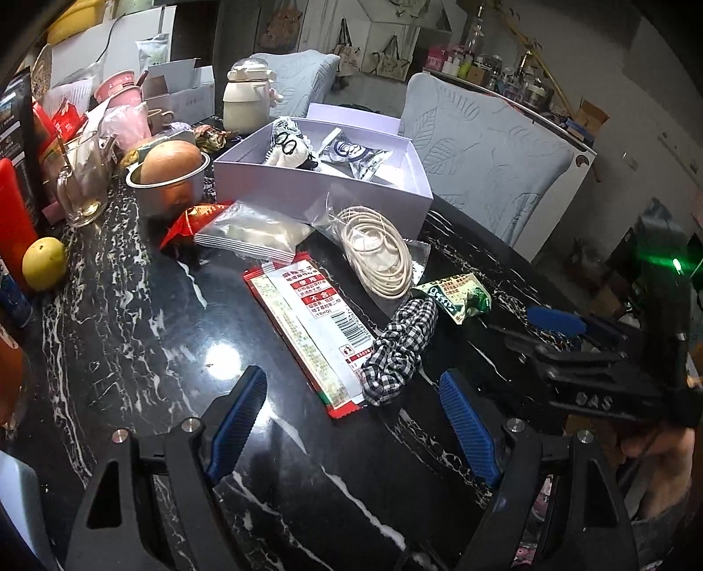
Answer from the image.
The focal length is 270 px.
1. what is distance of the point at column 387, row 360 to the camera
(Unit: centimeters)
14.9 centimeters
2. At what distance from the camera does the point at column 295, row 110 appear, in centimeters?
55.0 centimeters
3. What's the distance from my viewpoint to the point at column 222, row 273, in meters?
0.206 meters
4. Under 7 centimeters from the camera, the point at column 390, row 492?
no
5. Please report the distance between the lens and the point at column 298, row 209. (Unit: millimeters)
253 millimeters
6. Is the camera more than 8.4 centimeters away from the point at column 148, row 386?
yes
